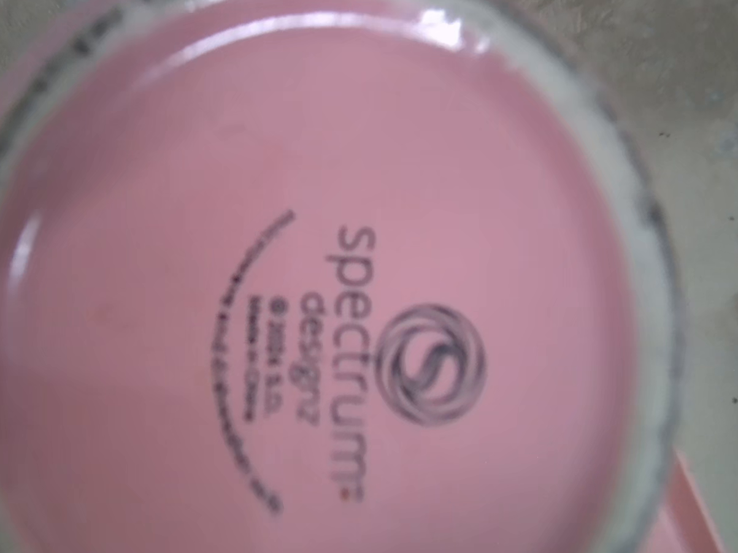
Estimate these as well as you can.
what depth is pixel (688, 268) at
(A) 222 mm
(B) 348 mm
(A)
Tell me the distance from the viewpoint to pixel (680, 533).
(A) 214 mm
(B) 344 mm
(A)
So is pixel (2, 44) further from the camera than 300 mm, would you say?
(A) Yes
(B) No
(B)
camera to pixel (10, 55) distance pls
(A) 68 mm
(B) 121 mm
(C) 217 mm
(B)
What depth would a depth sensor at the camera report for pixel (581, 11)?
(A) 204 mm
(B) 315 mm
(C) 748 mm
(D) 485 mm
(A)
